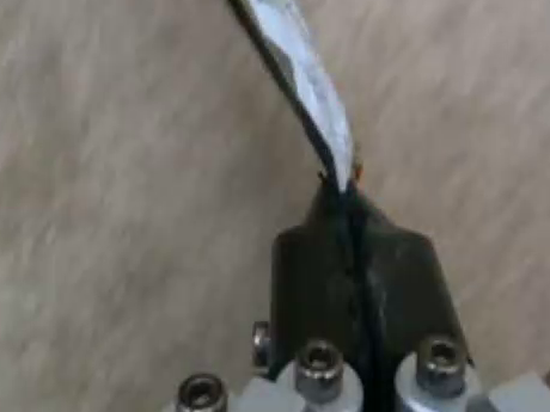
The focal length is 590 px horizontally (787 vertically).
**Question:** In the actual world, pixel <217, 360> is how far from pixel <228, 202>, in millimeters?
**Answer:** Roughly 40 millimeters in a straight line.

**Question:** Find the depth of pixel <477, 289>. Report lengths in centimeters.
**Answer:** Roughly 17.9 centimeters from the viewpoint.

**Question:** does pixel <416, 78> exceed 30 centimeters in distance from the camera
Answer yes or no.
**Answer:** no

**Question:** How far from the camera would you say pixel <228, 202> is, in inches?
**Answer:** About 7.3 inches from the camera.

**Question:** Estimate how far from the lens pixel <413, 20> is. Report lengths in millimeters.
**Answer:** About 224 millimeters from the camera.

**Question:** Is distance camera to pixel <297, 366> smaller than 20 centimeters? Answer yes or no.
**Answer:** yes

